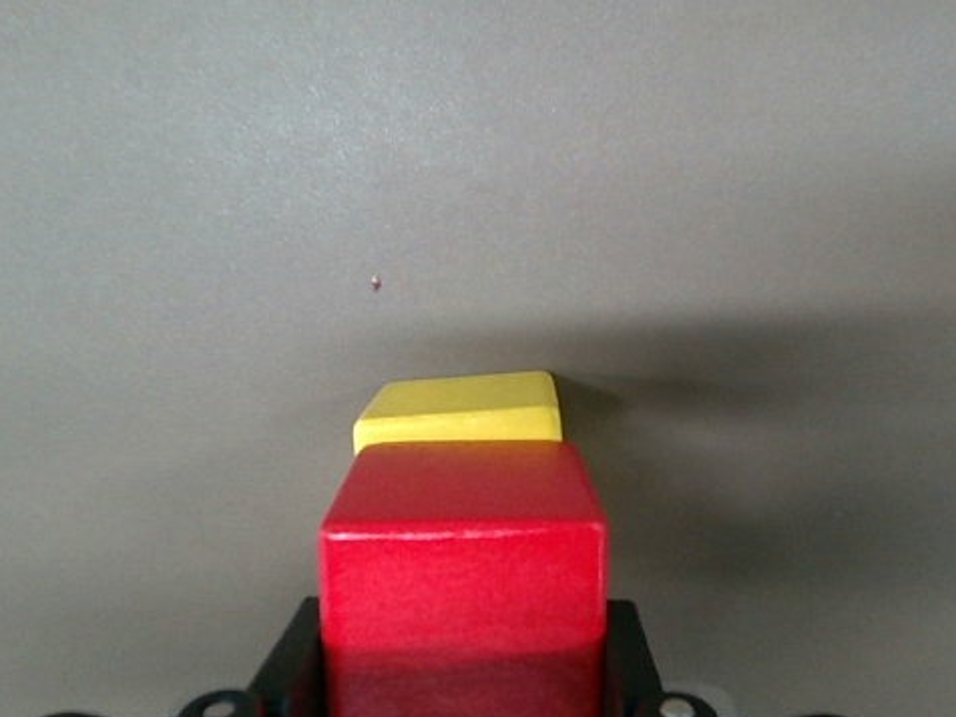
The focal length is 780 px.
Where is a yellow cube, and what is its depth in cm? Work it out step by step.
Location: (462, 412)
Edges: (358, 419), (558, 405)
Size in pixels = √((558 - 358)² + (419 - 405)²) = 200 px
Actual size ≈ 4.9 cm
Distance from the camera = focal length · actual size / size in pixels = 780 · 4.9 / 200 = 19.1 cm
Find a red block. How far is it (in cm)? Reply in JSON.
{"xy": [462, 599], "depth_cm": 14.2}
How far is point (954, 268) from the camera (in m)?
0.223
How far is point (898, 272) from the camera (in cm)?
22.3
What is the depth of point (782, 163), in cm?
21.8
